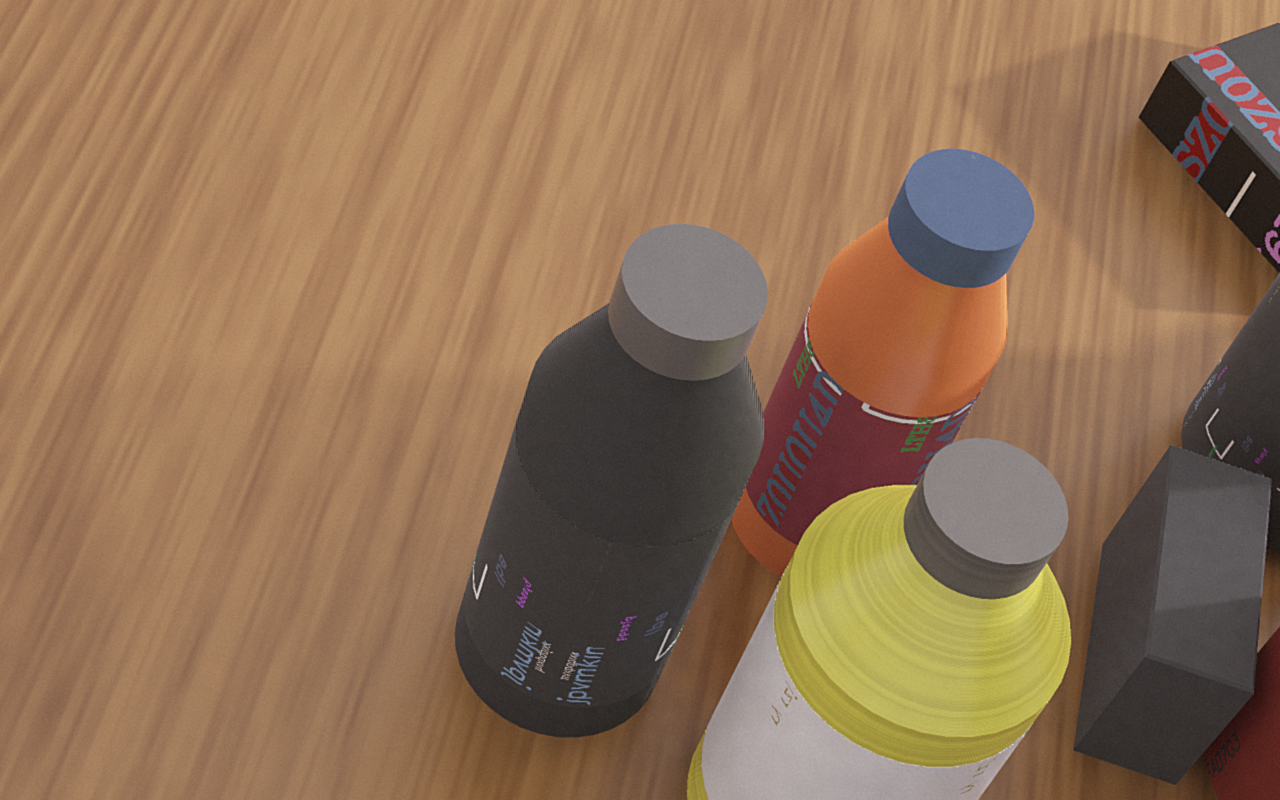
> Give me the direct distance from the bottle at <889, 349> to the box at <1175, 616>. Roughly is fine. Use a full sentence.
The vector from the bottle at <889, 349> to the box at <1175, 616> has a length of 4 in.
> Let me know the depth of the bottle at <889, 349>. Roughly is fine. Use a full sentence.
The distance between the lens and the bottle at <889, 349> is 21 in.
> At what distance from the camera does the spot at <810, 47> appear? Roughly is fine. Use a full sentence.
The z-distance from the camera to the spot at <810, 47> is 28 in.
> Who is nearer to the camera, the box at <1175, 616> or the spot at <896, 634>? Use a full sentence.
Of the box at <1175, 616> and the spot at <896, 634>, the shallower in depth is the spot at <896, 634>.
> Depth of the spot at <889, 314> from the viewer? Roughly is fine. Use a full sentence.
The spot at <889, 314> sits 21 in from the camera.
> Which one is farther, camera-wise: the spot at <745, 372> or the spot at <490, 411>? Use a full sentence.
Between the spot at <490, 411> and the spot at <745, 372>, the one that lies farther from the camera is the spot at <490, 411>.
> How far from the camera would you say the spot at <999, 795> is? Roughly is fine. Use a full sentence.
The spot at <999, 795> has a depth from the camera of 23 in.
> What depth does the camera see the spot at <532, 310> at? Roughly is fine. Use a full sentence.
The photo places the spot at <532, 310> at a depth of 25 in.
